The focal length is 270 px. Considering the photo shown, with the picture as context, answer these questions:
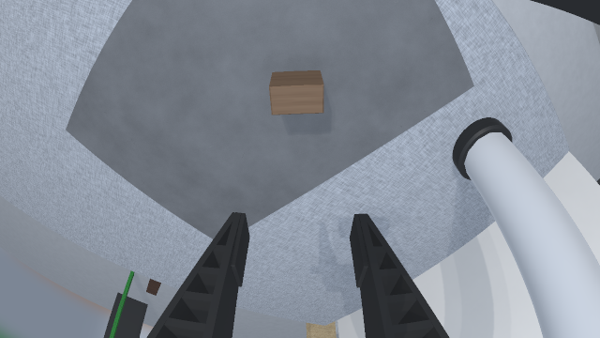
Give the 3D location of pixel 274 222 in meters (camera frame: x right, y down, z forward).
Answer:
(-0.038, 0.078, 0.392)

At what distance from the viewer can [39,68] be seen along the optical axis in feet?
0.708

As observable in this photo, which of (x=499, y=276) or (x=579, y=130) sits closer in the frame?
(x=499, y=276)

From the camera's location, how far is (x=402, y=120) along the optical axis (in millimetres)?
286

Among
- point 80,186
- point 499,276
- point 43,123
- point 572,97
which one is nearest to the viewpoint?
point 43,123

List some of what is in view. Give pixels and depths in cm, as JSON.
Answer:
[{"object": "block", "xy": [296, 92], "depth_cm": 22.2}]

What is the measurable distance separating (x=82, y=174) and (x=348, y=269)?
0.495 meters

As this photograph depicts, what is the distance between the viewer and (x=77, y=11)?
0.186 meters

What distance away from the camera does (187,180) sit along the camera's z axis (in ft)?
1.104

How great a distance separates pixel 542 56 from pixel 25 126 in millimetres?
1864

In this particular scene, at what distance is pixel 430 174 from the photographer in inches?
13.34

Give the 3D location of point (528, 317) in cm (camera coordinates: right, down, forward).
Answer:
(41.0, 26.7, 31.0)

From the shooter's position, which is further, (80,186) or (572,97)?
(572,97)

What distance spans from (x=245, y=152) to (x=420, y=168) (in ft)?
0.735

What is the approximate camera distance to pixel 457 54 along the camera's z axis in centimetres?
23.4

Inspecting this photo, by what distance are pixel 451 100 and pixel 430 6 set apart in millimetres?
111

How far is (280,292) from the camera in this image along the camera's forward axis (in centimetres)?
54.6

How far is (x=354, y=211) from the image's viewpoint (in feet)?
1.250
